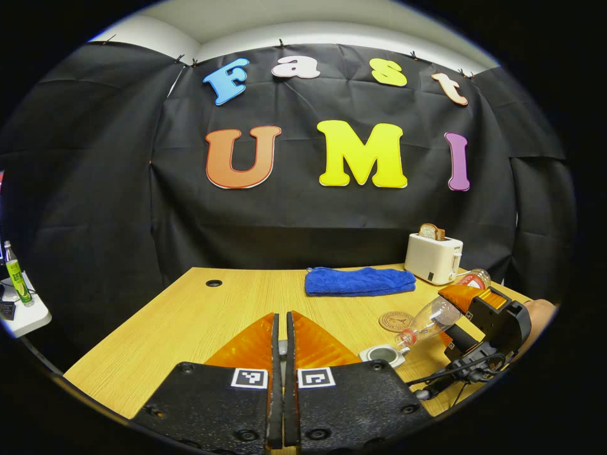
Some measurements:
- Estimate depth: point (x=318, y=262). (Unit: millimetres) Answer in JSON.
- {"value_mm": 699}
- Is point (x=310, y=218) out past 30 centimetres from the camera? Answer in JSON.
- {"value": true}
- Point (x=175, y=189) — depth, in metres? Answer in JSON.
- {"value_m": 0.640}
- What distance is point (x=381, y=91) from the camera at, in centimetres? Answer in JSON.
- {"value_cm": 63.1}
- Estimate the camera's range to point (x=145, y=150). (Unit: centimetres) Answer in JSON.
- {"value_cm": 56.2}
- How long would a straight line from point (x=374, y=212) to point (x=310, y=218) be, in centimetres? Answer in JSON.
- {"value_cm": 22.6}
